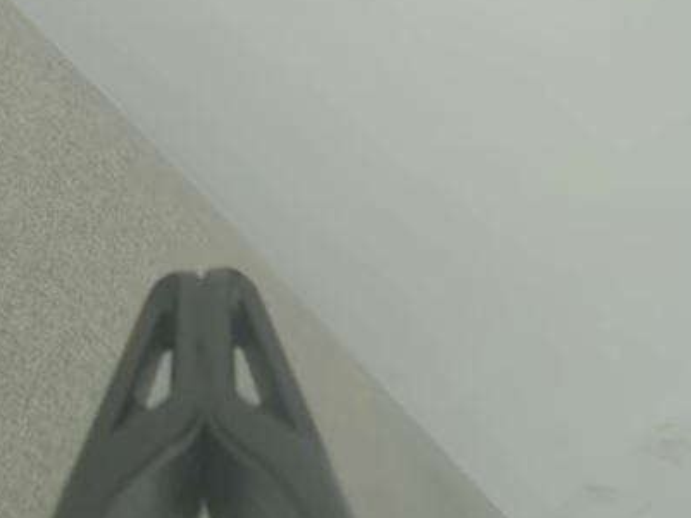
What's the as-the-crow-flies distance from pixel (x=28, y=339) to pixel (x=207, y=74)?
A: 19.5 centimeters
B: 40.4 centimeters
B
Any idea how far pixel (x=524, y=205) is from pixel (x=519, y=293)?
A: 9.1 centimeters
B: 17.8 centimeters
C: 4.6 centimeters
A
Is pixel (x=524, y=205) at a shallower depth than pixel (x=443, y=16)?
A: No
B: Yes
A
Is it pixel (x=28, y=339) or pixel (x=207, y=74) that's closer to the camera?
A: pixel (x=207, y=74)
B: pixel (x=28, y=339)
B
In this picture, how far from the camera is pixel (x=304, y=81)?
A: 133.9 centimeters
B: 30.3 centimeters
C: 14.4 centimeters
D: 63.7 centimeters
D
